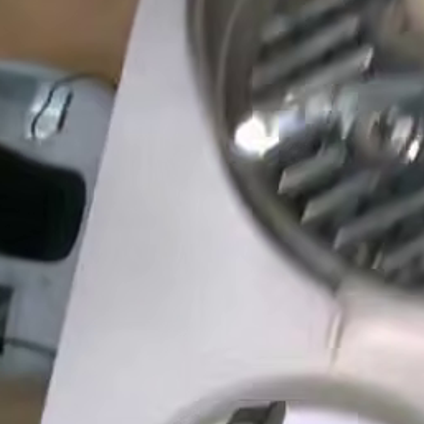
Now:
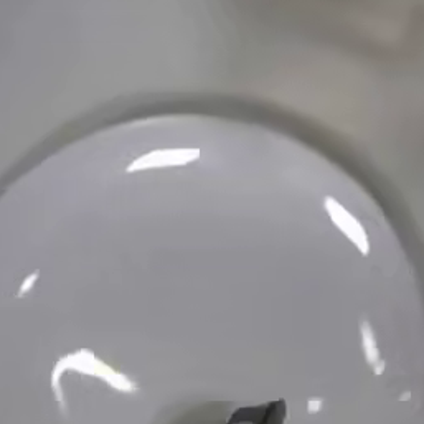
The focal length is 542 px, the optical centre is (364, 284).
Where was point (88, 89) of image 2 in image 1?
[194, 383]
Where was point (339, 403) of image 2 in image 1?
out of view
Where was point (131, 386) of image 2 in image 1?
out of view
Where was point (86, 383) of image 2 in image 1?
out of view
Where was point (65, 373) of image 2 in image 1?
out of view
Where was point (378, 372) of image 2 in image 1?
out of view
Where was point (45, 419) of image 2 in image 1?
out of view
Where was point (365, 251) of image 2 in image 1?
out of view
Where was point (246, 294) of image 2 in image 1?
out of view
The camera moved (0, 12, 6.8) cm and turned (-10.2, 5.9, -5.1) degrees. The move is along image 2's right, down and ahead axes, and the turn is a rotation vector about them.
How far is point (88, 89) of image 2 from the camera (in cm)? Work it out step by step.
Same point in image 1: (194, 383)
Lens distortion: small
Corrected for the turn = (194, 383) rotated by (10.2, -5.9, 5.1) degrees = (129, 269)
Disparity in y = 269 − 89 = 180 px
Pixels from centre = 269 − 284 = -15 px
Depth = (focal length × move down − pixels from centre × move ahead) ÷ disparity = (542 × 12 − (-15) × 6.8) ÷ 180 = (6504 − (-102)) ÷ 180 = 6606 ÷ 180 = 36.7 cm
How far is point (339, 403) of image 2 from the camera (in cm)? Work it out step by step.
Same point in image 1: out of view, so can't triangulate
Depth ≈ 40.2 cm
